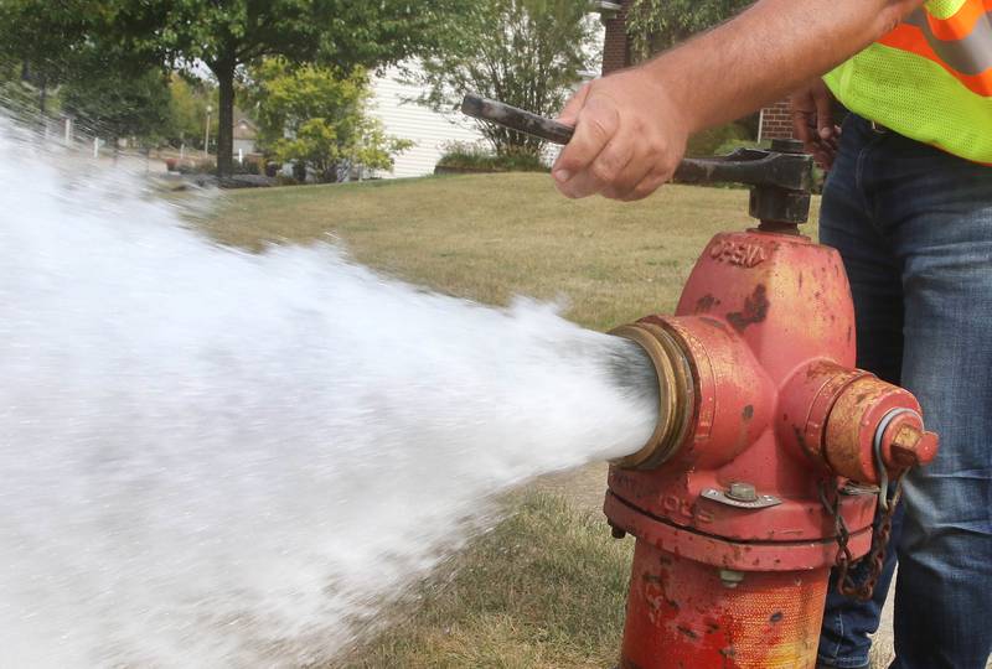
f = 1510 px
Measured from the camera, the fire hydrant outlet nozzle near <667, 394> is 1.45m away.
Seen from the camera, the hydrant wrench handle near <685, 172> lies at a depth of 1.47m.
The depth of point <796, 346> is 1.47m.
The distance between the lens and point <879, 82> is 1.62m.
